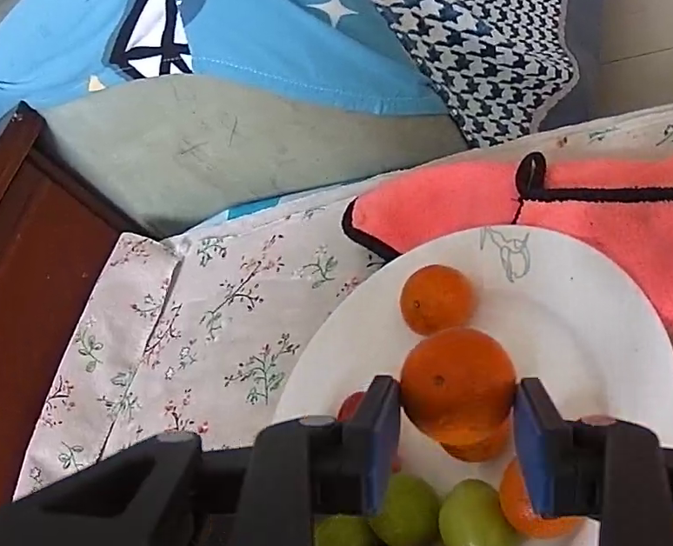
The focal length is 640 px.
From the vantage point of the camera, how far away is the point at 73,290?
1.728 ft

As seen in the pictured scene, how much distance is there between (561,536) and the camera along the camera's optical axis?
0.680 ft

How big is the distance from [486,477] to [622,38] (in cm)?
76.9

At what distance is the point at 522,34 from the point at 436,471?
1.401ft

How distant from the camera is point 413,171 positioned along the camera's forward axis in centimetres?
36.3

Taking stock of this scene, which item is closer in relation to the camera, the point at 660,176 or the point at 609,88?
the point at 660,176

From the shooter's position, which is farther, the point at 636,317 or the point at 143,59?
the point at 143,59

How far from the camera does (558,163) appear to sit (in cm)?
29.3

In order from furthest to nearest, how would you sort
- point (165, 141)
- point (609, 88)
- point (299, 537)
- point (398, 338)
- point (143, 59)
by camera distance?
point (609, 88), point (165, 141), point (143, 59), point (398, 338), point (299, 537)

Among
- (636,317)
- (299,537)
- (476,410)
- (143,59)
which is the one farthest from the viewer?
(143,59)

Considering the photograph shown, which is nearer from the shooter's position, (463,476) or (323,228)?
(463,476)

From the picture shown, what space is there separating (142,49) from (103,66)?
0.043 m

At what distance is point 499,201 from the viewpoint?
29.9 centimetres

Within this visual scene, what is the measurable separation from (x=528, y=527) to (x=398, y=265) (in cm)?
15.4

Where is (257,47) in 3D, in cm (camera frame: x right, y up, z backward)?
(-4.9, 13.0, -36.0)

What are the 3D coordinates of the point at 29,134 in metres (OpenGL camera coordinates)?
(-0.263, 0.111, -0.495)

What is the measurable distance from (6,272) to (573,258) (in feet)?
1.419

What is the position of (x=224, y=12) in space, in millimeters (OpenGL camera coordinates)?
(-68, 146, -345)

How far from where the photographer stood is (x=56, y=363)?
19.77 inches

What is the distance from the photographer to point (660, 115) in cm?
29.2

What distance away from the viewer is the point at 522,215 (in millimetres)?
281

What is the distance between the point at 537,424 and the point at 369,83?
0.306m

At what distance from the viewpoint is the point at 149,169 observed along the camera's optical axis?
51.1cm
